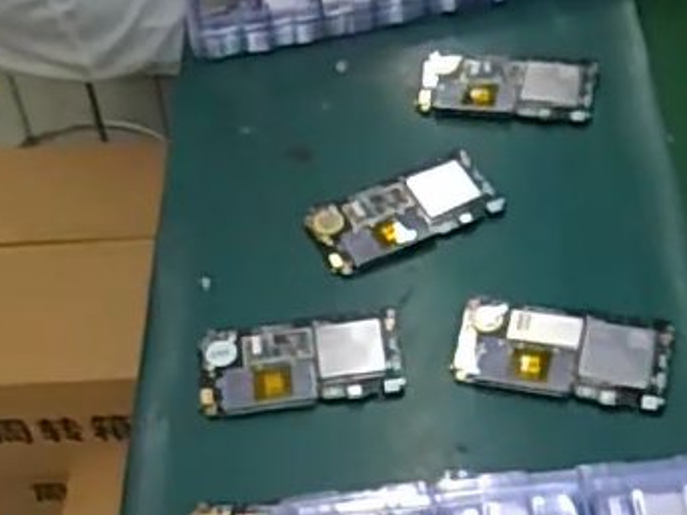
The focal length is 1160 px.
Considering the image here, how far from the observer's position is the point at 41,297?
1.181 m

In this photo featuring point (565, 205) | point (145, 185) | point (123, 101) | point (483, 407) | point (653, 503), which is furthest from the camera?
point (123, 101)

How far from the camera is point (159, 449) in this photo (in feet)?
2.186

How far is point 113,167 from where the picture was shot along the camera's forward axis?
46.28 inches

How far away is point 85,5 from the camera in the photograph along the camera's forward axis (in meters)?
1.074

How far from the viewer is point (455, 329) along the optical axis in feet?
2.266

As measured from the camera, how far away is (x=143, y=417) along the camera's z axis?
0.685m

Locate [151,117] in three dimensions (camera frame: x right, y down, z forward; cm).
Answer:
(-27.4, -19.8, 166.5)

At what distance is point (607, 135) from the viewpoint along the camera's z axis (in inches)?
30.30

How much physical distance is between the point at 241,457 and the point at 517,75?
328 millimetres

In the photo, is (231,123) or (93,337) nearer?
(231,123)

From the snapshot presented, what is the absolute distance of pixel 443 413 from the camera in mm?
660

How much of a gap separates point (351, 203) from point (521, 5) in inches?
8.17

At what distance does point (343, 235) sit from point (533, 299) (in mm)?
127

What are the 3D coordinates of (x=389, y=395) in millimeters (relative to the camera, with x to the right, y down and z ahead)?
(27, 81, 670)

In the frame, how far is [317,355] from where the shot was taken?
0.687 metres

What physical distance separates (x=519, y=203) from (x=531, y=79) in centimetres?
9.9

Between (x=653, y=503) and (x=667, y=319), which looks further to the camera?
(x=667, y=319)

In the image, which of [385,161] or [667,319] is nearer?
[667,319]

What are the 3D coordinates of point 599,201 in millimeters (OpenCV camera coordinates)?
(159, -34, 733)

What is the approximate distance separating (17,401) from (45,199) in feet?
0.672

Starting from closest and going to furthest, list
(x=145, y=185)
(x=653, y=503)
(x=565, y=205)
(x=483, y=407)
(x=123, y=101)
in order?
(x=653, y=503), (x=483, y=407), (x=565, y=205), (x=145, y=185), (x=123, y=101)
